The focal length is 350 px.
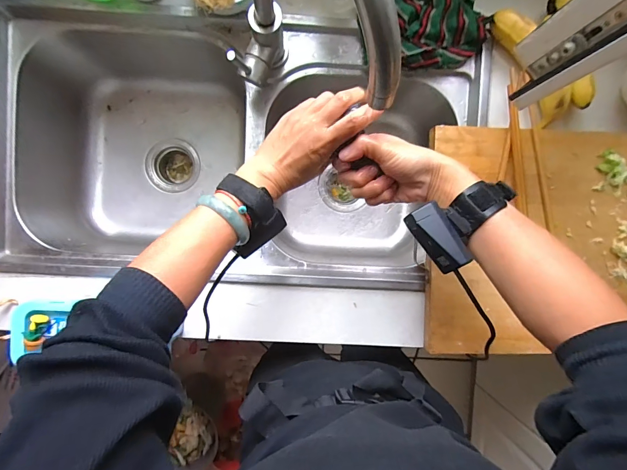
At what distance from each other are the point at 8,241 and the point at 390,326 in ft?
1.985

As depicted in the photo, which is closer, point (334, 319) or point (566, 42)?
point (566, 42)

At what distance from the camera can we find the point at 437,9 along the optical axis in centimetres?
48.6

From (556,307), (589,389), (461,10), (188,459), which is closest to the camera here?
(589,389)

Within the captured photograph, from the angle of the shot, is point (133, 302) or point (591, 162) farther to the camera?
point (591, 162)

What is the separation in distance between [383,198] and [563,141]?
333mm

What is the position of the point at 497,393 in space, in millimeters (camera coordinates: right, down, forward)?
(612, 531, 1156)

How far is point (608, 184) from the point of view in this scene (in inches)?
20.58

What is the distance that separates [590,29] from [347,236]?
0.474 m

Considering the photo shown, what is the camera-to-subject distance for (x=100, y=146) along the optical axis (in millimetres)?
680

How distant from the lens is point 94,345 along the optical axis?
0.765ft

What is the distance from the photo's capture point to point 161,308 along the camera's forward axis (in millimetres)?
272

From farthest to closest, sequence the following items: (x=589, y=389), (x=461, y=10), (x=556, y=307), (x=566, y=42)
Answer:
(x=461, y=10), (x=566, y=42), (x=556, y=307), (x=589, y=389)

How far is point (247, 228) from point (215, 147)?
422mm

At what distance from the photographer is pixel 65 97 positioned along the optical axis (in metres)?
0.608

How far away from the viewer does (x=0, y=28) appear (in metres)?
0.503

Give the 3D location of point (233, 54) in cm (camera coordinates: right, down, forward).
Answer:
(-9.6, -21.5, 41.7)

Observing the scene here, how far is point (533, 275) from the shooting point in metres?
0.299

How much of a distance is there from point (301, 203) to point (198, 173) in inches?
8.81

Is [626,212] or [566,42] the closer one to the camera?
[566,42]

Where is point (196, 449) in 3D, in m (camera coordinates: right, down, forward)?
(-0.382, 0.699, 1.101)

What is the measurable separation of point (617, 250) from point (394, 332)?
13.90 inches

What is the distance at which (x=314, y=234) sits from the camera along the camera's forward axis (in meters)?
0.702
